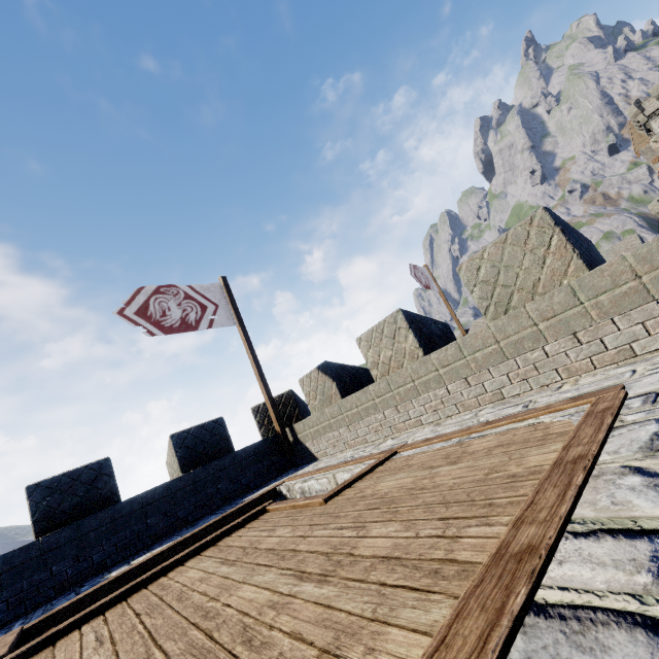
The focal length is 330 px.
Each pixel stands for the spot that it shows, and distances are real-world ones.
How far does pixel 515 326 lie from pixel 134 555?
7841 millimetres

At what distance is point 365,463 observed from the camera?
15.4ft

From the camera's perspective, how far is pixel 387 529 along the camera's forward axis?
211 cm

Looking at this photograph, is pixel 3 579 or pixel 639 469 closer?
pixel 639 469

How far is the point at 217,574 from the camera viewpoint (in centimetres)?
285

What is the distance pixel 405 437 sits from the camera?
5.41 meters

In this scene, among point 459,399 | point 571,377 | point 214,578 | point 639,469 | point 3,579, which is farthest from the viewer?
point 3,579

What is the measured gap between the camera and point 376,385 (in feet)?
20.4

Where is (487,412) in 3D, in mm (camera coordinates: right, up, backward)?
(2067, -1084, -4309)

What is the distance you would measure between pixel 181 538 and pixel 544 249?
22.9 ft

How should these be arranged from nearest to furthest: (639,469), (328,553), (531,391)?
(639,469)
(328,553)
(531,391)

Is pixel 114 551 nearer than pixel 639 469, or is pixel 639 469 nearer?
pixel 639 469

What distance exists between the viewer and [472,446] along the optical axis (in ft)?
10.2

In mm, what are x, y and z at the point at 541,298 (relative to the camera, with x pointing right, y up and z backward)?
(2559, 380, -3984)

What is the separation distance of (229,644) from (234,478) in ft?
22.5

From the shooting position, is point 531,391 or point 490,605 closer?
point 490,605

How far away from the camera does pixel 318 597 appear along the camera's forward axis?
5.50ft

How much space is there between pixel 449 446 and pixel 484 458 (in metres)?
0.92

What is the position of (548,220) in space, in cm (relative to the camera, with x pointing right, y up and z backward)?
(268, 133, -404)

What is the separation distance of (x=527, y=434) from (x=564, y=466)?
1.03 m

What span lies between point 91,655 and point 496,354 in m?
4.91

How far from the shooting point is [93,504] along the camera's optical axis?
21.5ft

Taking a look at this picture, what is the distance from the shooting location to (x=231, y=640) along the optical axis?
1.65m
